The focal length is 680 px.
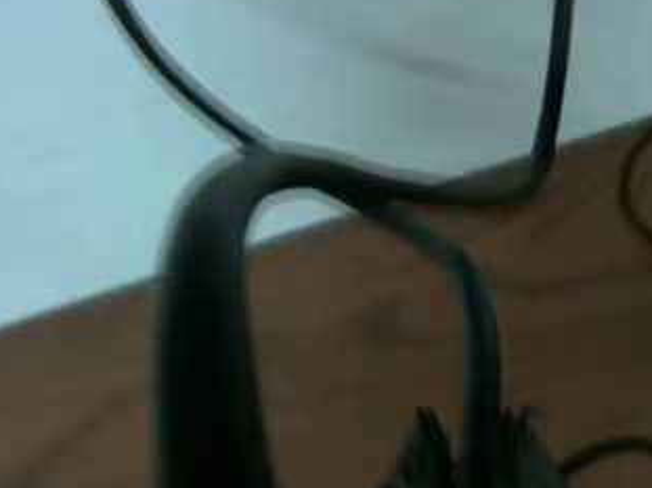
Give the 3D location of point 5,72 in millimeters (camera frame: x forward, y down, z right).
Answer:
(293, -67, -122)

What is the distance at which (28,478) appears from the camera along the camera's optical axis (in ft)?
1.406

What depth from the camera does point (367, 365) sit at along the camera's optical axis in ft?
1.357

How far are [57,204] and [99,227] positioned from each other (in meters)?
0.033

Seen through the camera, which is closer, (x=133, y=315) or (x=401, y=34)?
(x=401, y=34)

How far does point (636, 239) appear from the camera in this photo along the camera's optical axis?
0.409m

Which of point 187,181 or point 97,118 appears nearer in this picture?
point 97,118

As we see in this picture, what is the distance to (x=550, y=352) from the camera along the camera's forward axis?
15.47 inches

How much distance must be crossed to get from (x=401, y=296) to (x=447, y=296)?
2.9 centimetres

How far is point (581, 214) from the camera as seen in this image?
0.424m

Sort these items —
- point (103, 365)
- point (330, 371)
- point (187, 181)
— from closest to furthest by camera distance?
point (187, 181)
point (330, 371)
point (103, 365)

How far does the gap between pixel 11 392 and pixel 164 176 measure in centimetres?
18.0

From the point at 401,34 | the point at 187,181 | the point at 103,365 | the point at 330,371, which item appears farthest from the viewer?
the point at 103,365

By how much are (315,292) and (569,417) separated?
17.4 centimetres

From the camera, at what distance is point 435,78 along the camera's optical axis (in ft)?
1.170

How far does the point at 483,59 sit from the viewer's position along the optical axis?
353mm

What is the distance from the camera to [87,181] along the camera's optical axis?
365mm

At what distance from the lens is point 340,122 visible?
374 mm

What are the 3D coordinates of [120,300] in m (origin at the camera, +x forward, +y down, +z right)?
(0.465, 0.036, -0.127)

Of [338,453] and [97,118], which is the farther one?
[338,453]

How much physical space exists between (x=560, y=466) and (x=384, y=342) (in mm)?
126

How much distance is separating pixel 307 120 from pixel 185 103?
64 millimetres

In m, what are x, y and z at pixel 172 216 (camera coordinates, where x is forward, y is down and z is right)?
(0.414, -0.016, -0.085)
